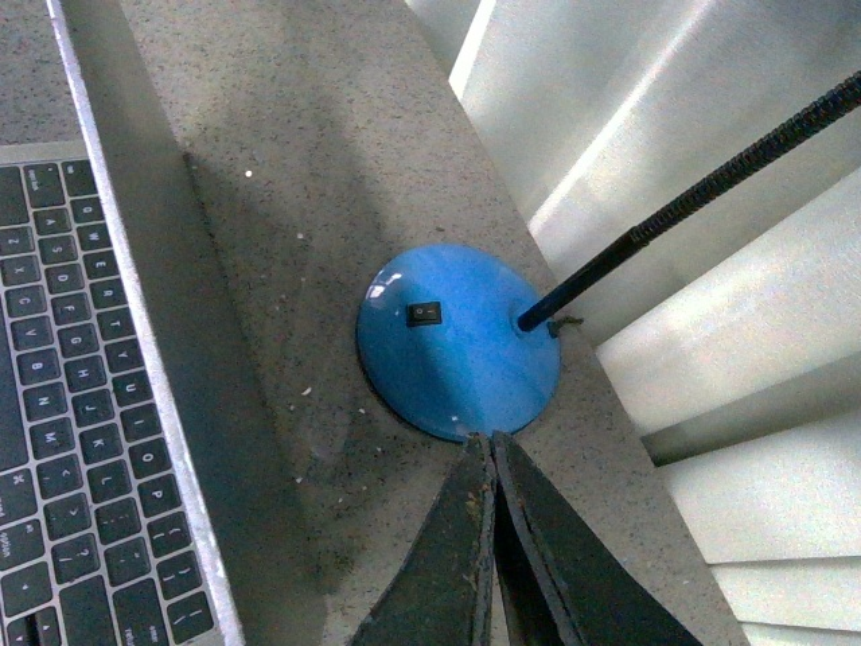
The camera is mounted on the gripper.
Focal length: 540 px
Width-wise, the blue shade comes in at 137 mm.
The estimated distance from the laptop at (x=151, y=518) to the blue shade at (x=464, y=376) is 180 mm.
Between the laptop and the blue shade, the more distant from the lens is the blue shade.
